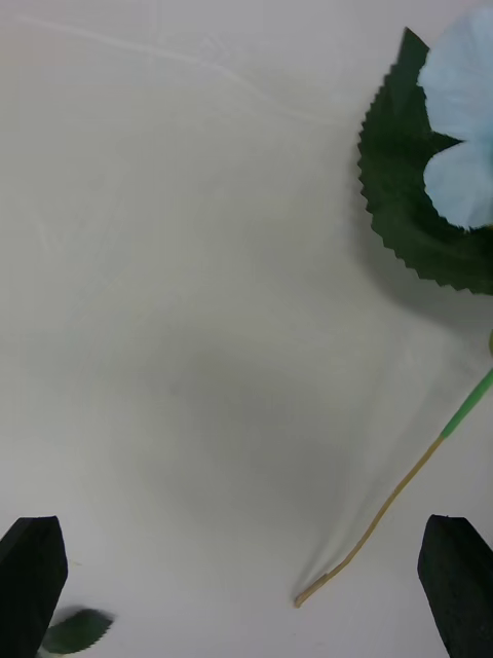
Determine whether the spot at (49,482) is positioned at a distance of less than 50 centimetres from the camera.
yes

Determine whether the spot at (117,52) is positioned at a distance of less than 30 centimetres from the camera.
yes

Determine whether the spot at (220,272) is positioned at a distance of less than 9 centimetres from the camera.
no

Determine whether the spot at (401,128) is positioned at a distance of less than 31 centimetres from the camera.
yes

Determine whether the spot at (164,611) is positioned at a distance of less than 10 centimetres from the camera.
no

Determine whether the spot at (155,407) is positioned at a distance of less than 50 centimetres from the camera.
yes

